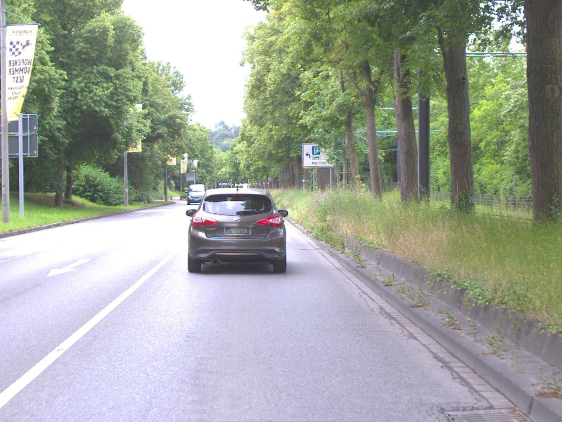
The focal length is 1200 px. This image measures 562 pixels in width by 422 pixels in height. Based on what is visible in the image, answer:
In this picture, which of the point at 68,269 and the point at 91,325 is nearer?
the point at 91,325

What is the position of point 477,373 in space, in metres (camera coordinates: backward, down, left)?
(-10.20, 1.37, -1.66)

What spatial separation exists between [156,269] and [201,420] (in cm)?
1472

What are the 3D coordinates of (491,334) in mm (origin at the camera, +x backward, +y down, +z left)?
(-11593, 1181, -2019)

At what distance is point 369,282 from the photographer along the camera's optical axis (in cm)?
1986

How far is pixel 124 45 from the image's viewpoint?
69606mm

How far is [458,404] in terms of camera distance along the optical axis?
8.71 meters

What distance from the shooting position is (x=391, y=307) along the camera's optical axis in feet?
51.6

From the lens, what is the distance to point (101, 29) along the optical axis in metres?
67.8

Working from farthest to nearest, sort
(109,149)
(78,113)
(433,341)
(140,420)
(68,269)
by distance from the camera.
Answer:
(109,149) > (78,113) > (68,269) > (433,341) > (140,420)

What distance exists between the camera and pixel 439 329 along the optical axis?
40.3ft

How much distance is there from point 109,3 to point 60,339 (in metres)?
63.9

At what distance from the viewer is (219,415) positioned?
26.6 ft

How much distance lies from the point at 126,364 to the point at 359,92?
3862 cm

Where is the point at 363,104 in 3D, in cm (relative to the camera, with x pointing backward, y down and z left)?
(-4908, -429, -334)

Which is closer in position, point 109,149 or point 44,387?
point 44,387

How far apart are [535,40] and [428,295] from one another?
6973 millimetres

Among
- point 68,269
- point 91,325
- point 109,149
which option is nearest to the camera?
point 91,325

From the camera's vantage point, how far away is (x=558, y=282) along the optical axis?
36.3ft

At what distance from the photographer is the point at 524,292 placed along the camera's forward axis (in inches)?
440

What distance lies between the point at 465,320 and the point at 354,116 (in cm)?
3787

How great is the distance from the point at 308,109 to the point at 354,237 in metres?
35.2
